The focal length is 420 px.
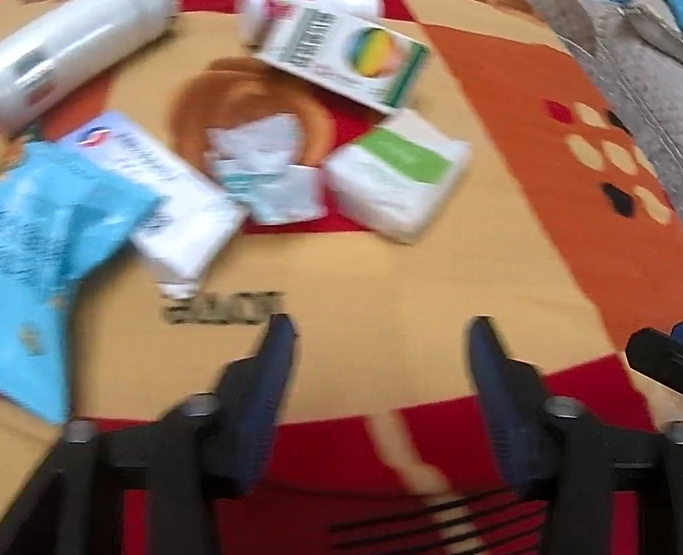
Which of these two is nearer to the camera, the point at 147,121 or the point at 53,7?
the point at 147,121

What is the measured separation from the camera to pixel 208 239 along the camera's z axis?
0.586ft

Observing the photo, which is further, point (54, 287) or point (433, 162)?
point (433, 162)

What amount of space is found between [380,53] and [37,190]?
0.20 m

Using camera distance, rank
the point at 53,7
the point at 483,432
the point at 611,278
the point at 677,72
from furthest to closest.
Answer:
the point at 677,72 > the point at 53,7 > the point at 611,278 > the point at 483,432

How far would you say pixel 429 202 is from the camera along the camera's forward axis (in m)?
0.21

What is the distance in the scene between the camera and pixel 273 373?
101 millimetres

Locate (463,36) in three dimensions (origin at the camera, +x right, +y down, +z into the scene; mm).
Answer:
(113, -226, 337)

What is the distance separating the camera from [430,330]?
0.19m

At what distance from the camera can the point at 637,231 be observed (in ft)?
0.79

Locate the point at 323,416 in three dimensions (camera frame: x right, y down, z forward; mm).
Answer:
(-8, 57, 166)

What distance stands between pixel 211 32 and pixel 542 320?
32.0 cm

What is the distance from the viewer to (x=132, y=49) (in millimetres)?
254

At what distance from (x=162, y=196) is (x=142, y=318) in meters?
0.06

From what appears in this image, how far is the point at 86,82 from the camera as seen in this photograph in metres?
0.24

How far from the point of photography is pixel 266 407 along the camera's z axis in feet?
0.31

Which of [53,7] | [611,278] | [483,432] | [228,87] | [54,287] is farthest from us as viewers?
[53,7]

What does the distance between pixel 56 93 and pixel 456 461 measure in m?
0.31

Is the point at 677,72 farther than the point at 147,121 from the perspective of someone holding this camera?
Yes

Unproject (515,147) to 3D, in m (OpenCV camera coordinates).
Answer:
(0.121, -0.089, 0.264)

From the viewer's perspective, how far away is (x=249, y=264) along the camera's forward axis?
196 millimetres

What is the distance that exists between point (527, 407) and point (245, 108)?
0.24m

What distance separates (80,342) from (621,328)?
0.28 metres
